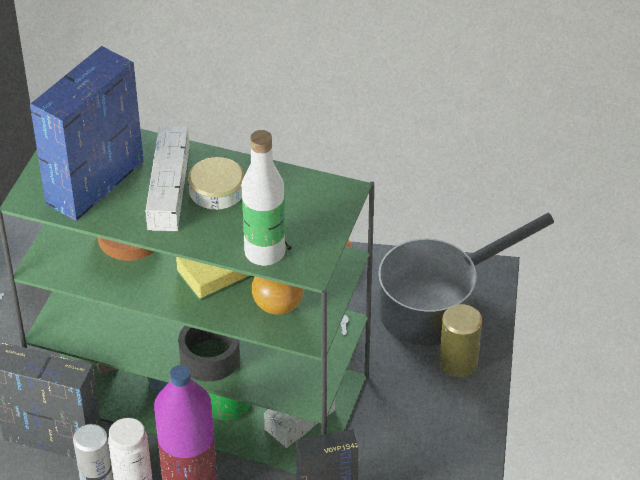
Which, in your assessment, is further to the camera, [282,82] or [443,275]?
[282,82]

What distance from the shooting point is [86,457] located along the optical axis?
9.495 feet

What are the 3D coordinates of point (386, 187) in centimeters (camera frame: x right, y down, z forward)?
(16.8, -13.3, 463.6)

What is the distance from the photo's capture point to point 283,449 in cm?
303.6

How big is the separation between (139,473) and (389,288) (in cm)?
61.3

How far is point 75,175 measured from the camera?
268.8 centimetres

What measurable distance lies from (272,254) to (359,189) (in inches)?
7.93

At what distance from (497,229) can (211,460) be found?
1.797 m

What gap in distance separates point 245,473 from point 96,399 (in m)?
0.273

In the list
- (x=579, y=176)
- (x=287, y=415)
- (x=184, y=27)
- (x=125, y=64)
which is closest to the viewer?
(x=125, y=64)

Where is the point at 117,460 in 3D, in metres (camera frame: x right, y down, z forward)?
(-0.320, 0.348, 2.901)

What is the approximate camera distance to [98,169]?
273.3 cm

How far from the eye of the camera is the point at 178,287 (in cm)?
286.5

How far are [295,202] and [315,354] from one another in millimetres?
232

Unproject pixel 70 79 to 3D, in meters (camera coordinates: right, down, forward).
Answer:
(-0.361, -0.232, 2.656)

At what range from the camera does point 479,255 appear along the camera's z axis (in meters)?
3.209

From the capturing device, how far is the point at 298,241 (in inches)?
107.08

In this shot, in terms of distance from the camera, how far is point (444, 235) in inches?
178.06

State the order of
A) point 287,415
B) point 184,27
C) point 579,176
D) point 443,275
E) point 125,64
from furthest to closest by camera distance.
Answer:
point 184,27 > point 579,176 > point 443,275 > point 287,415 > point 125,64

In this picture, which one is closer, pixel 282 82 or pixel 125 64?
pixel 125 64

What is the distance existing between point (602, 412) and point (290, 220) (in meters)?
1.614

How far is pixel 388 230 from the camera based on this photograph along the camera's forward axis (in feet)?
14.877

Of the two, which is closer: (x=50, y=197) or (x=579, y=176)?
(x=50, y=197)
